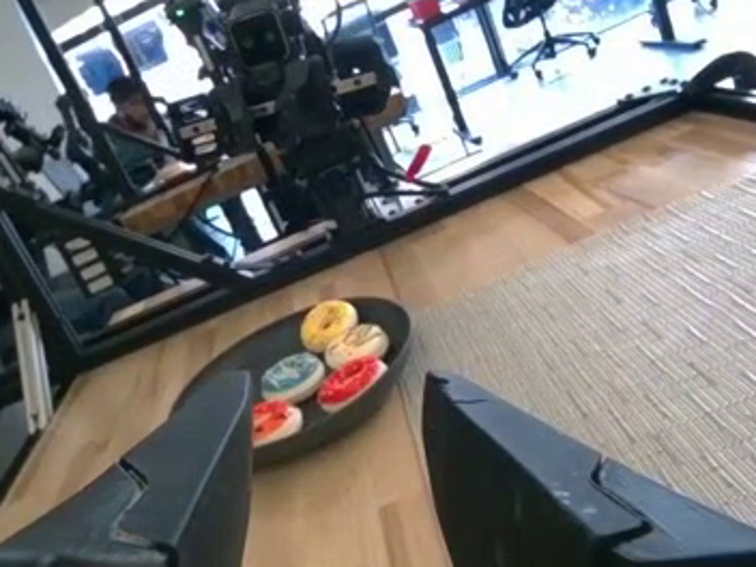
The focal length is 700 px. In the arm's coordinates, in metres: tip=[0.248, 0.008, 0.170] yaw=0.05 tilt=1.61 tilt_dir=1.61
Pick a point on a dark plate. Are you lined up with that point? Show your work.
Dark plate: pixel (379, 396)
Where the gripper would land if lowered straight down: below the picture
Offset right in the picture ≈ -0.027 m
Offset up in the picture ≈ 0.328 m
Picture right, in the arm's axes = (cos(yaw), sin(yaw)) = (cos(0.05), sin(0.05)) = (0.999, 0.050)
Picture up, in the arm's axes = (-sin(yaw), cos(yaw)) = (-0.050, 0.999)
Move = offset right · picture right + offset up · picture up = -0.027 · (0.999, 0.050) + 0.328 · (-0.050, 0.999) = (-0.043, 0.326) m
New position = tip + move = (0.248, 0.008) + (-0.043, 0.326) = (0.205, 0.334) m
Length of the move = √((-0.043)² + 0.326²) = 0.329 m
Lined up (within 0.02 m)? 0.329 ≥ 0.02, so no
